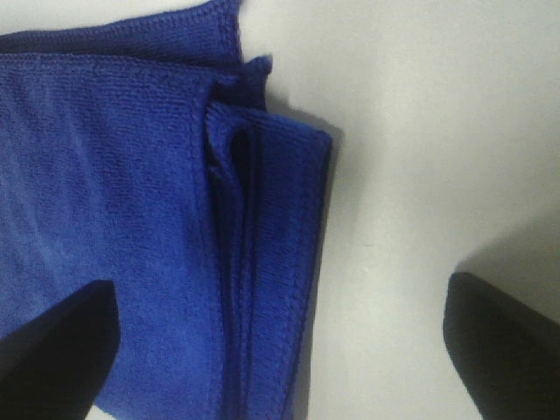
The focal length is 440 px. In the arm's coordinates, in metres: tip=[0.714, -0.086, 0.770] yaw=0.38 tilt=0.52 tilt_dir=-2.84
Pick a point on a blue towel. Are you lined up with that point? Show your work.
Blue towel: pixel (152, 178)
Spot straight below the gripper: (304, 284)
Gap right in the image: about -0.053 m
Gap up in the image: about 0.027 m
Image right, in the arm's axes = (cos(yaw), sin(yaw)) = (cos(0.38), sin(0.38)) = (0.929, 0.371)
Image up, in the arm's axes = (-sin(yaw), cos(yaw)) = (-0.371, 0.929)
Move = gap right * image right + gap up * image up = -0.053 * (0.929, 0.371) + 0.027 * (-0.371, 0.929) = (-0.059, 0.005) m
New position = tip + move = (0.714, -0.086) + (-0.059, 0.005) = (0.655, -0.081) m
Distance to move = sqrt((-0.059)^2 + 0.005^2) = 0.059 m
Lined up (within 0.02 m)? 0.059 >= 0.02, so no
